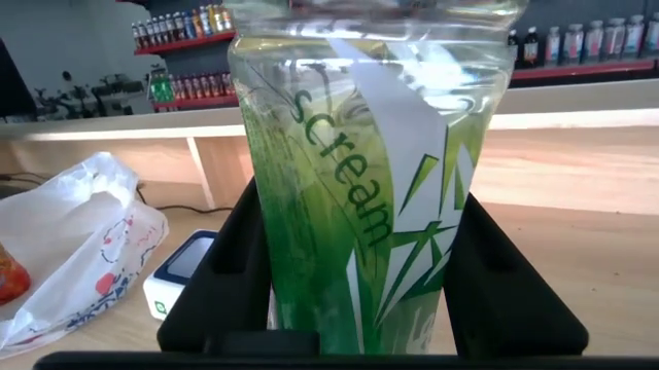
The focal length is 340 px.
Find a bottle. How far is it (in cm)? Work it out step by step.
Location: (595, 32)
Endpoints: (591, 63), (596, 20)
Apparent size = sqrt((596 - 591)^2 + (63 - 20)^2) = 43 px
Physical size: about 17.8 cm
Distance = focal length * physical size / apparent size = 340 * 17.8 / 43 = 140.7 cm
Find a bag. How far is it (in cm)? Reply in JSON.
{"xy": [78, 273], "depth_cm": 43.9}
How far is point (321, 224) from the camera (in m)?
0.076
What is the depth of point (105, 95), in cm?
371.9
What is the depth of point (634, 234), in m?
0.442
